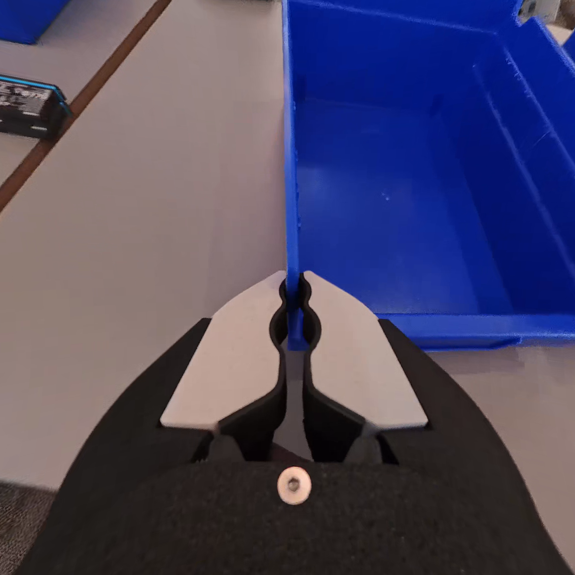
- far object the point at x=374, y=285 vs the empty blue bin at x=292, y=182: The point at x=374, y=285.
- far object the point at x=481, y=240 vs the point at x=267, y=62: The point at x=267, y=62.
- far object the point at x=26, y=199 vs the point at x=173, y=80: The point at x=173, y=80.
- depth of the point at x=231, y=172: 10 in.
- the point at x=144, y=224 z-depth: 9 in.
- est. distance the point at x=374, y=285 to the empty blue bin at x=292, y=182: 5 in.
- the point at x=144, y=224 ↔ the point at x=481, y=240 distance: 12 in.
